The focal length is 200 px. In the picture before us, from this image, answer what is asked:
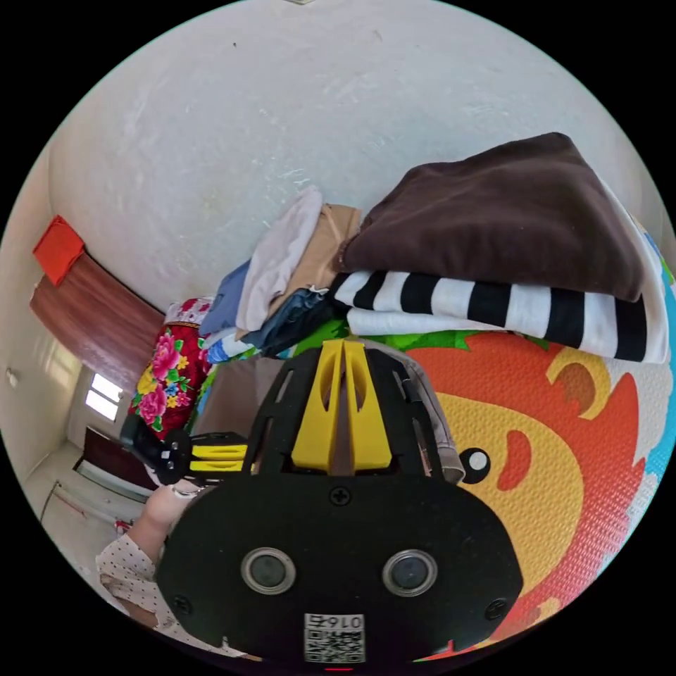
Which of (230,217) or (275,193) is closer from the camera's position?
(275,193)

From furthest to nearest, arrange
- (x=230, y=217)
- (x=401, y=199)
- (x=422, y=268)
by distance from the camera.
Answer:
1. (x=230, y=217)
2. (x=401, y=199)
3. (x=422, y=268)

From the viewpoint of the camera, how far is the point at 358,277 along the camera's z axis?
31.2 centimetres

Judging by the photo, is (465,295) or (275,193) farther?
(275,193)

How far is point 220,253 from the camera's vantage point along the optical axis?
0.794 m

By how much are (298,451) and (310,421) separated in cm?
1.3

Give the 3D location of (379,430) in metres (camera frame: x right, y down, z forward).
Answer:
(0.014, 0.031, 0.068)

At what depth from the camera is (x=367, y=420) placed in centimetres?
7.2

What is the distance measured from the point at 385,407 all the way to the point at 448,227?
0.704 feet

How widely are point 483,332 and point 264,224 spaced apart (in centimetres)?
77.7

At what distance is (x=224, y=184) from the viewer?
0.497 meters

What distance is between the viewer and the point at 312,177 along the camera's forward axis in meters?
0.473

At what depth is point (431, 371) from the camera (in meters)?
0.241

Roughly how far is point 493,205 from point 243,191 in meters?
0.739

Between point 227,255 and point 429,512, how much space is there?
1.056 metres

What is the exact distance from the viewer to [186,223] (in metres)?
0.642

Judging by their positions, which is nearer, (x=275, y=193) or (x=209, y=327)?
(x=275, y=193)

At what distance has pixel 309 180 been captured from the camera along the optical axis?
1.591 ft

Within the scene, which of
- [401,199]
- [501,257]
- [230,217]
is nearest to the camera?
[501,257]

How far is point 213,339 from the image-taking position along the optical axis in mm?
782

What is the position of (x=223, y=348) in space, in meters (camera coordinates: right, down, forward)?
(-0.478, 0.015, 0.732)

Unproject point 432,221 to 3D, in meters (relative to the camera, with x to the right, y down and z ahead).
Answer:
(0.116, -0.154, 0.207)

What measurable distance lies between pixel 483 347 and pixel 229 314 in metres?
0.716
